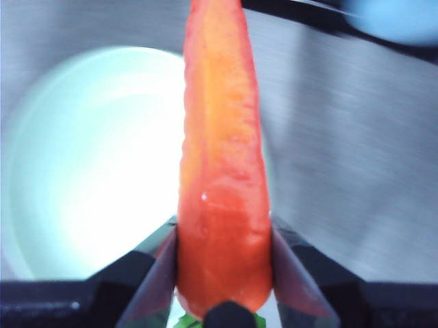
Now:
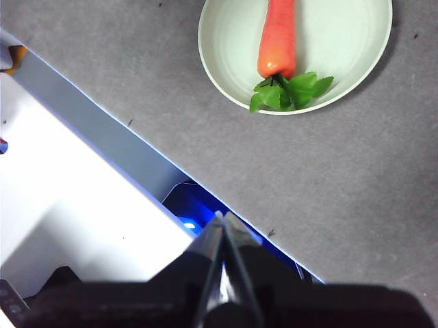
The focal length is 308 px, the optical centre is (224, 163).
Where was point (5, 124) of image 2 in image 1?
out of view
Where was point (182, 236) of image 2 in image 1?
out of view
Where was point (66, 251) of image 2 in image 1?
out of view
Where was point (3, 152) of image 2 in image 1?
out of view
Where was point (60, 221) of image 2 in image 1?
out of view
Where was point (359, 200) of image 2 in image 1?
out of view
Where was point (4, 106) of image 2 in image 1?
out of view
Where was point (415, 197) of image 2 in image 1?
out of view
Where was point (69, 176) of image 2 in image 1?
out of view
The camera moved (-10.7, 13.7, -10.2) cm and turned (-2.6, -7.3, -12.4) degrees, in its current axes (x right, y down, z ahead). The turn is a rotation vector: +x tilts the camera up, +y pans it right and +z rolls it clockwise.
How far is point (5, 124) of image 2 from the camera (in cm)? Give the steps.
Match in image 1: out of view, so can't triangulate
Estimated depth: about 43.7 cm
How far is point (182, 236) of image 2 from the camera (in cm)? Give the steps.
Match in image 1: out of view, so can't triangulate
Estimated depth: about 34.6 cm
